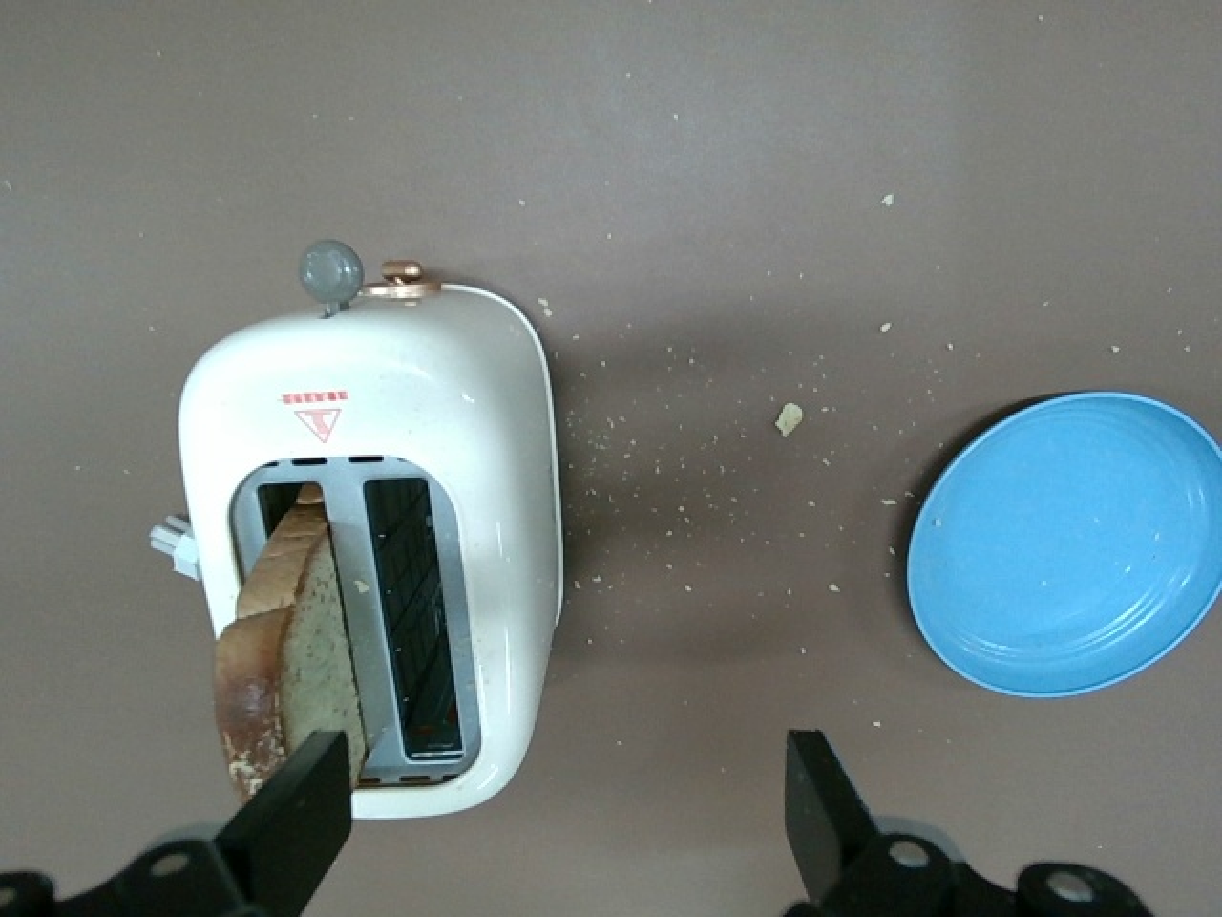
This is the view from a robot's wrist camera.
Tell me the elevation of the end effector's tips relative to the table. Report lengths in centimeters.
29 cm
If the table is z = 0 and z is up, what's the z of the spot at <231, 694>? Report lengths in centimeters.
23 cm
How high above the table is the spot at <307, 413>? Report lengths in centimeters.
16 cm
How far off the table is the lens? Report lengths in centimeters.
43 cm
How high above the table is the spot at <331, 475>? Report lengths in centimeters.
16 cm
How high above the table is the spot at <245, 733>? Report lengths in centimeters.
23 cm
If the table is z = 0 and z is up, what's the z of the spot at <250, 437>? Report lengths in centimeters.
16 cm
